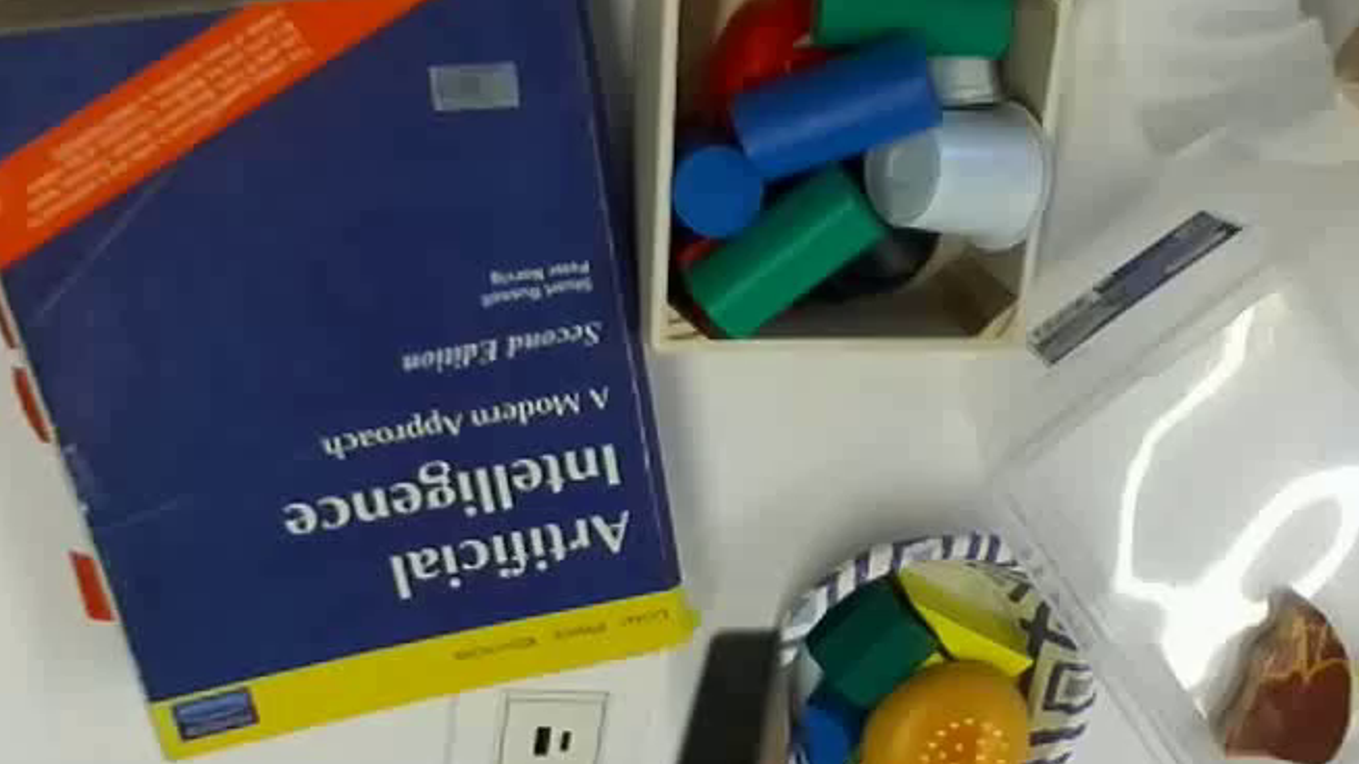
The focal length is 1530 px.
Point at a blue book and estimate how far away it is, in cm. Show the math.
Location: (286, 169)
Opposite edges: (37, 388), (626, 255)
Size in the image = √((626 - 37)² + (388 - 255)²) = 604 px
Real size ≈ 17.5 cm
Distance from the camera = focal length × real size / size in the image = 1530 × 17.5 / 604 = 44.3 cm
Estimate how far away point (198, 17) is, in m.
0.421
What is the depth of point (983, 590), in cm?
59.6
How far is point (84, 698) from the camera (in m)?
0.558
